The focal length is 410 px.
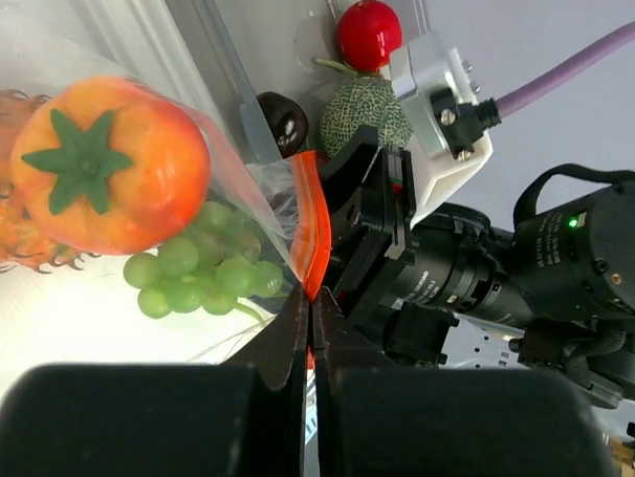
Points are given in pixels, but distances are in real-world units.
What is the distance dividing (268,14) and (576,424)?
0.473 metres

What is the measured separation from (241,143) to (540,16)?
42.8cm

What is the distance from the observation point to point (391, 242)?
18.2 centimetres

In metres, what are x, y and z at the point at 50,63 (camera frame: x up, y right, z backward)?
(0.125, -0.190, -0.289)

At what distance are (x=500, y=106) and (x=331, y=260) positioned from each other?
0.337 ft

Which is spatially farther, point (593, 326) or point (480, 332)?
point (480, 332)

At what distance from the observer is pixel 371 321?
0.558 metres

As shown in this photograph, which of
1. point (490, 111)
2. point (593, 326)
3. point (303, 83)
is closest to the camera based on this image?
point (490, 111)

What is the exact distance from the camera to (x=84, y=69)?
0.303 m

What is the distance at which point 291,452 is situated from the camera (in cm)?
6.3

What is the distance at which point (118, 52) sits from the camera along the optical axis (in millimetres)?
323

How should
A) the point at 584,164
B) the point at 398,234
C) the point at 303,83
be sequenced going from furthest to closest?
the point at 584,164
the point at 303,83
the point at 398,234

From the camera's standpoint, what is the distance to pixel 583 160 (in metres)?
0.592

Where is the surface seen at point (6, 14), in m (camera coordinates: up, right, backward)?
(0.148, -0.206, -0.269)

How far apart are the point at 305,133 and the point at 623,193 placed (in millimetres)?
288

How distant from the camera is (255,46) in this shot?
419mm

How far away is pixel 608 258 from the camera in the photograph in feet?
0.545

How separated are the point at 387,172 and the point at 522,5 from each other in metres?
0.488

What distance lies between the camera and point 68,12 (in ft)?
0.970

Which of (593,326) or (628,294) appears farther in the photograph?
(593,326)

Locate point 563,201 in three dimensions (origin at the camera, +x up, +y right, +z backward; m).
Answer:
(0.057, 0.383, -0.630)

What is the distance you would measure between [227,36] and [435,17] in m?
0.364

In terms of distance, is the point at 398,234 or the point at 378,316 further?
the point at 378,316
